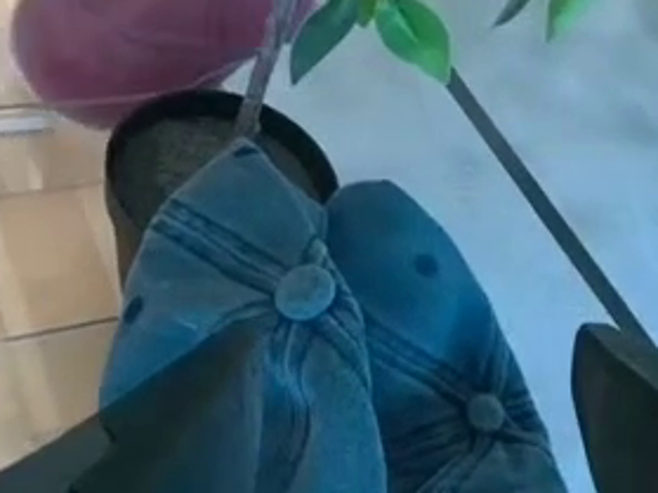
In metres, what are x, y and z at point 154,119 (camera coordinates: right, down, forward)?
(-0.091, -0.067, 0.403)

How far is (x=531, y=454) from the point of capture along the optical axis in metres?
0.29

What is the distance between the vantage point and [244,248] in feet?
0.77

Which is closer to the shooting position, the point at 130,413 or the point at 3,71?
the point at 130,413

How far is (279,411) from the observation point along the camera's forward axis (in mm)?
198

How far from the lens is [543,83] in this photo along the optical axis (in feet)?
7.82

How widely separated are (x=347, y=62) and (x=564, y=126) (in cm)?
69.7

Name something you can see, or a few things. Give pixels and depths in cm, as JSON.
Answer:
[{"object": "blue denim hats", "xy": [345, 458], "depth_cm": 19.1}]

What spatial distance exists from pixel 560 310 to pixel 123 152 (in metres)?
1.60

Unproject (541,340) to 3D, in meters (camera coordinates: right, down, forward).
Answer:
(0.488, 0.217, 1.750)

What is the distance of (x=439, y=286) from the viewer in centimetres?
30.3

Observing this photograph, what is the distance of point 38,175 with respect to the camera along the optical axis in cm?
46.7

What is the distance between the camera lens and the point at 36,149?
0.48m

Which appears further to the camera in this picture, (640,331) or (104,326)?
(640,331)

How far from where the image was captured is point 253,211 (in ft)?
0.80

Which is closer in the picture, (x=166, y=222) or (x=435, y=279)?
(x=166, y=222)

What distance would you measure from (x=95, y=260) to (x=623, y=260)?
1.82 meters

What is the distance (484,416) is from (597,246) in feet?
5.99
